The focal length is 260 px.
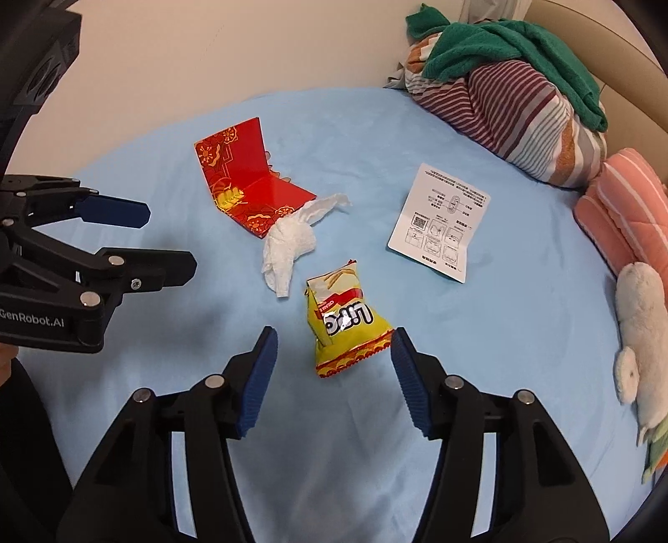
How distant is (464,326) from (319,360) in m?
0.134

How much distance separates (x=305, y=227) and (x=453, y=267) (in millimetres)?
153

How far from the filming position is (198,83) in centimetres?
43.5

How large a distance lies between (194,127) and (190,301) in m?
0.428

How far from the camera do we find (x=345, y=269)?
212 mm

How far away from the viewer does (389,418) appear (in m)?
0.163

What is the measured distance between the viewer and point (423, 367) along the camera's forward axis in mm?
87

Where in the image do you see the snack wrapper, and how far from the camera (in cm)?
(342, 322), 18.2 cm

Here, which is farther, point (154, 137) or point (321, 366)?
point (154, 137)

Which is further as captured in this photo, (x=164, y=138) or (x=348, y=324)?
(x=164, y=138)

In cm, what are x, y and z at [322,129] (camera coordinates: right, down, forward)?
(-2.0, -24.4, 40.5)

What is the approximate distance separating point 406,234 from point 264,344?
0.668 feet

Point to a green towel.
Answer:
(498, 46)

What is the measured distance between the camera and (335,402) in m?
0.169

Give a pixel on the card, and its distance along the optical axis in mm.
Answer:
[246, 184], 297 mm

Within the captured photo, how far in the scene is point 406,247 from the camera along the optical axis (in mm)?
250

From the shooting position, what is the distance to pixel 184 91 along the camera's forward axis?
43.2cm

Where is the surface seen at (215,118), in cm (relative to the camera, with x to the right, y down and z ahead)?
(-26.1, -33.1, 45.2)

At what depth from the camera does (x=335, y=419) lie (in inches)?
6.35

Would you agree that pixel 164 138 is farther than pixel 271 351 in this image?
Yes
